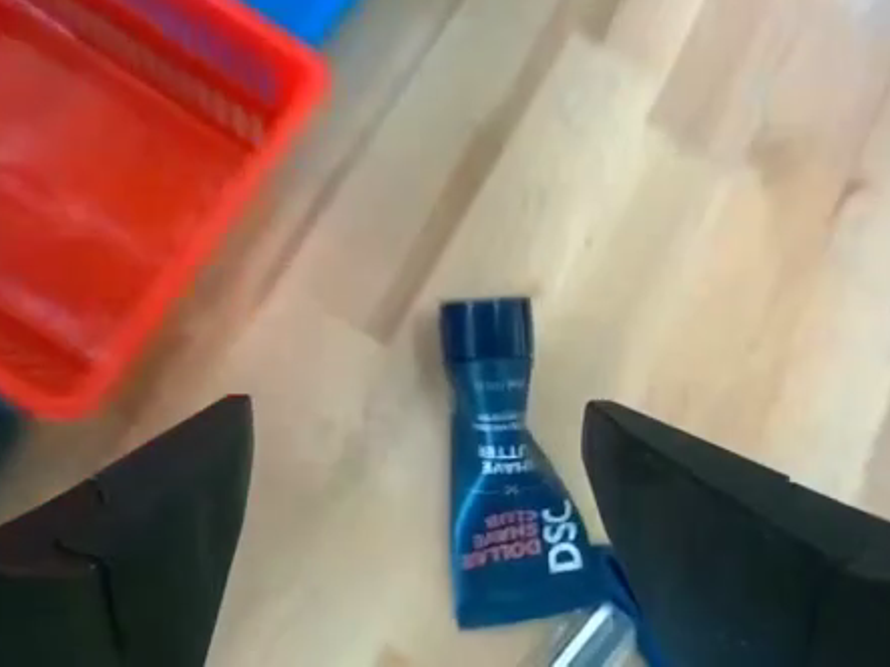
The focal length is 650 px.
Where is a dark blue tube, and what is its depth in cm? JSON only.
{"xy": [501, 455], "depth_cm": 21.3}
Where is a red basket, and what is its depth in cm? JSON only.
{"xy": [17, 167], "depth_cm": 23.0}
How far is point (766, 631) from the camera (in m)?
0.066
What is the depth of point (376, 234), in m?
0.260
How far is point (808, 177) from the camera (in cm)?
31.0
